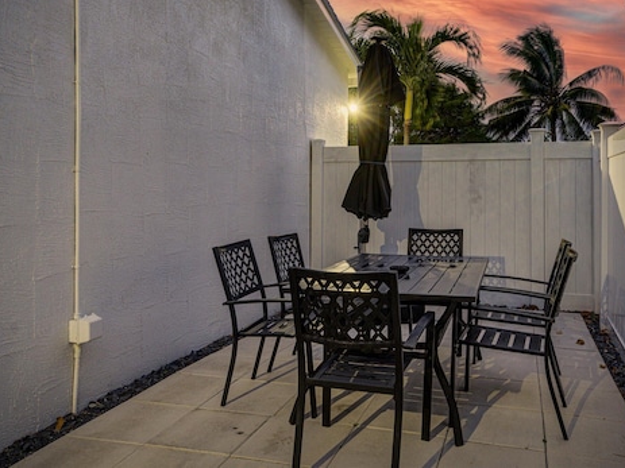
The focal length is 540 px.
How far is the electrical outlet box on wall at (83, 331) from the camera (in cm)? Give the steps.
Edge pixels: (68, 329), (101, 329)
Actual span ≈ 19.2 cm
Span in pixels = 101 − 68 = 33 px
Distance from the camera = focal length × actual span ÷ span in pixels = 540 × 19.2 ÷ 33 = 314.2 cm
